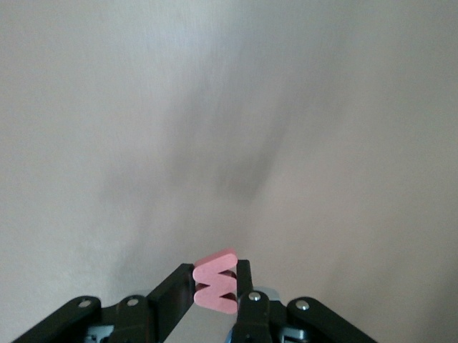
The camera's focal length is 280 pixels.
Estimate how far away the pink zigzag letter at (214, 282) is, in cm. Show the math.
Physical size ≈ 3.2 cm
Opposite edges: (214, 310), (215, 253)
Apparent size = √((215 − 214)² + (310 − 253)²) = 57 px
Distance = focal length × physical size ÷ apparent size = 280 × 3.2 ÷ 57 = 15.7 cm
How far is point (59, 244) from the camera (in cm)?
21.3
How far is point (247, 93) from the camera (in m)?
0.22
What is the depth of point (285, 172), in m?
0.23
